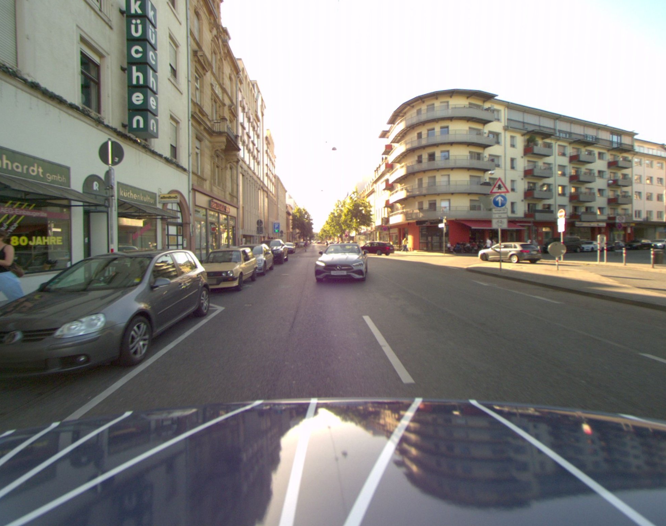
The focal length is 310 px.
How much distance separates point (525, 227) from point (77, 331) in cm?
4267

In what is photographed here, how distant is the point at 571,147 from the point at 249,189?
45443 millimetres

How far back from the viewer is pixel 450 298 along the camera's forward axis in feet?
28.3

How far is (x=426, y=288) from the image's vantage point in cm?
1014

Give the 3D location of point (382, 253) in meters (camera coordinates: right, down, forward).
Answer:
(4.79, -1.02, 30.95)

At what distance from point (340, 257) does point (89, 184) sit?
28.5 feet

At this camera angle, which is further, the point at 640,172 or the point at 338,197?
the point at 338,197

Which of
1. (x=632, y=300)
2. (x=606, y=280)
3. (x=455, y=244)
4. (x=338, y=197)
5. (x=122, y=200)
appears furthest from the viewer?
(x=338, y=197)

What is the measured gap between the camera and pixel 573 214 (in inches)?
1788

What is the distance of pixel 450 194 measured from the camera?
35.7m

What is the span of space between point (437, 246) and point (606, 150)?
35.3m

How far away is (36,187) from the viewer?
7.00m

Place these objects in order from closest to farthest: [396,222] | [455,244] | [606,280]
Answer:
[606,280], [455,244], [396,222]

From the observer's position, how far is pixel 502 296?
9.05 metres

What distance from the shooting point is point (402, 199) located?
40867 millimetres

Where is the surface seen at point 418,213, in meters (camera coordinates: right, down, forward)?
(9.74, -5.80, 36.35)

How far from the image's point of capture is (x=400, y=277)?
1272 cm

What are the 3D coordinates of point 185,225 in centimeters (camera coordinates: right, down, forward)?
(-781, -199, 1574)

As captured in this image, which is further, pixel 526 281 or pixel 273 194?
pixel 273 194

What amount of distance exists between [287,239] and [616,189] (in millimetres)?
59993

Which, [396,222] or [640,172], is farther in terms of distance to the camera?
[640,172]

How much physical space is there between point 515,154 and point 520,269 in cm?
3175

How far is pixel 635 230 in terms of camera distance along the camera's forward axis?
6256 centimetres
